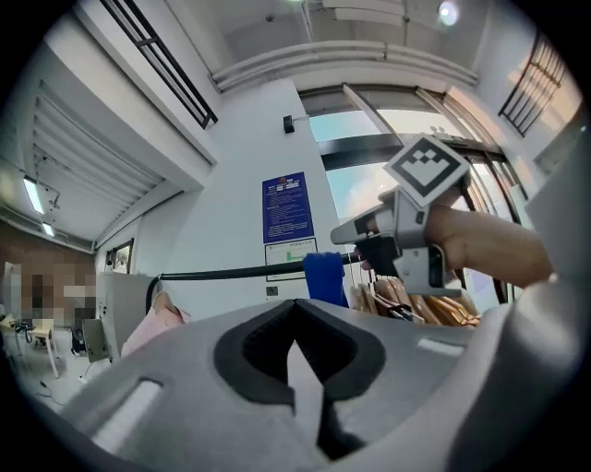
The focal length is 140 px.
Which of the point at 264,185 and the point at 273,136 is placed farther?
the point at 273,136

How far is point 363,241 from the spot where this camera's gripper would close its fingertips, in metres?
0.11

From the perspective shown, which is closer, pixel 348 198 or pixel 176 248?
pixel 176 248

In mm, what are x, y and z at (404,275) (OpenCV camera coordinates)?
(117, 44, 124)

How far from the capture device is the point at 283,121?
3.399 ft

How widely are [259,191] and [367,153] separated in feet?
3.72

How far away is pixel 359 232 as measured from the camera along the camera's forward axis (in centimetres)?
17.0

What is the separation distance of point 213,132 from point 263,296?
2.04 meters

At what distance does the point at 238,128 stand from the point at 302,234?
147.0 centimetres

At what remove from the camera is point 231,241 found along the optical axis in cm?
86.4

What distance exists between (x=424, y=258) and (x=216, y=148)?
5.443ft

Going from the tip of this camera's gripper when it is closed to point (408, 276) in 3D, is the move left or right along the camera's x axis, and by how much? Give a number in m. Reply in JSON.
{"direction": "right", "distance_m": 0.111}

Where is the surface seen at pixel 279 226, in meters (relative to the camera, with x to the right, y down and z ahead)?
(-0.098, -0.047, 0.813)

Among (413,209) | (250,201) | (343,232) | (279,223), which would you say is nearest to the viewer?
(413,209)

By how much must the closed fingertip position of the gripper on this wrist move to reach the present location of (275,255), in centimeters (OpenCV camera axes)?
(-12.2, 6.7, 65.7)

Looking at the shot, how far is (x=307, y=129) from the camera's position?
3.375 feet

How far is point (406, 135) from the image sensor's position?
44.50 inches

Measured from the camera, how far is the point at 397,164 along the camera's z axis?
116mm

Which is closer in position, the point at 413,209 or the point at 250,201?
the point at 413,209

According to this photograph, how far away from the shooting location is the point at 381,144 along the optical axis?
3.741 feet

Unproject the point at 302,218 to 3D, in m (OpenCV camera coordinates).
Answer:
(0.037, -0.089, 0.797)

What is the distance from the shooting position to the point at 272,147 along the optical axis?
1039mm

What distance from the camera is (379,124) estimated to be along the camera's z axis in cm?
136.8

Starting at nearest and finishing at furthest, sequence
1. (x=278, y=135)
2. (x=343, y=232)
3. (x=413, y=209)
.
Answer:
(x=413, y=209), (x=343, y=232), (x=278, y=135)

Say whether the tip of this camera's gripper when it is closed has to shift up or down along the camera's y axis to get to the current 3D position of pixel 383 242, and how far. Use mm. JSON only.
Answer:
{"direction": "up", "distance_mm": 43}

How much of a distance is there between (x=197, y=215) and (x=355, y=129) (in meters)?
2.10

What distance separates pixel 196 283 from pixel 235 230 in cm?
49.2
